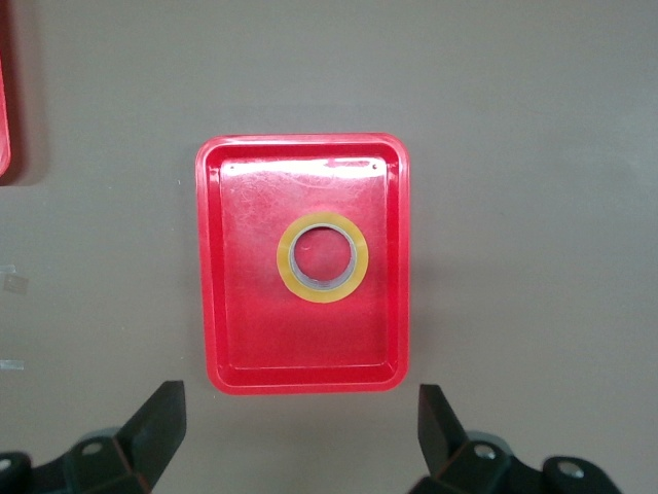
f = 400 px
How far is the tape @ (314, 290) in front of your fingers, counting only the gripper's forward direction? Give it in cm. 31.9 cm
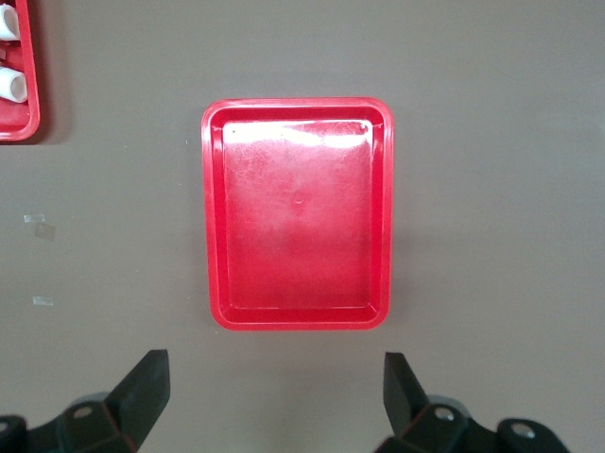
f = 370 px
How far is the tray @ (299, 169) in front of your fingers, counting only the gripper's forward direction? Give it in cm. 38.6 cm
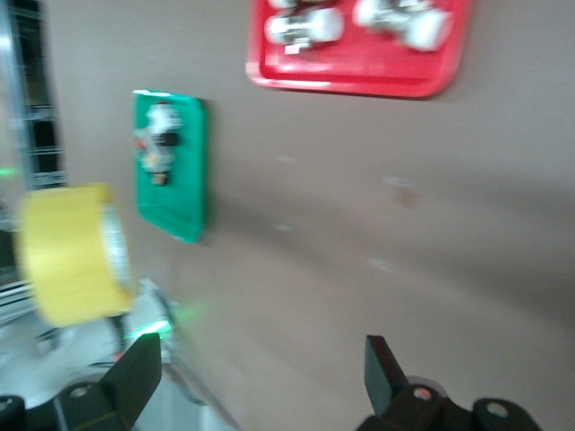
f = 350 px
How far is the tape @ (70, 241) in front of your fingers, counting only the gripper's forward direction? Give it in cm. 9.6 cm
